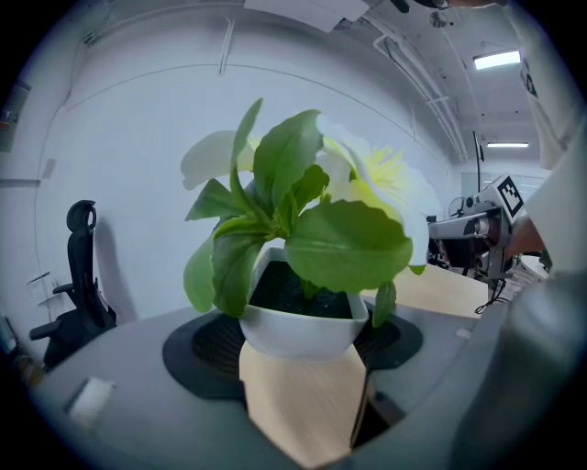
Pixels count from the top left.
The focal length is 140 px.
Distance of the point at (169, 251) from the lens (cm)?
69 cm
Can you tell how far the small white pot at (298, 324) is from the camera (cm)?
5 cm
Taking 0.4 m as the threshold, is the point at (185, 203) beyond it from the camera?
Yep
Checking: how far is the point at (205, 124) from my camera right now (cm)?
63 cm
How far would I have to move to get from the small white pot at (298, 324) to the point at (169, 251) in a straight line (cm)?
102 cm
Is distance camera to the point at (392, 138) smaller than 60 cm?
Nope
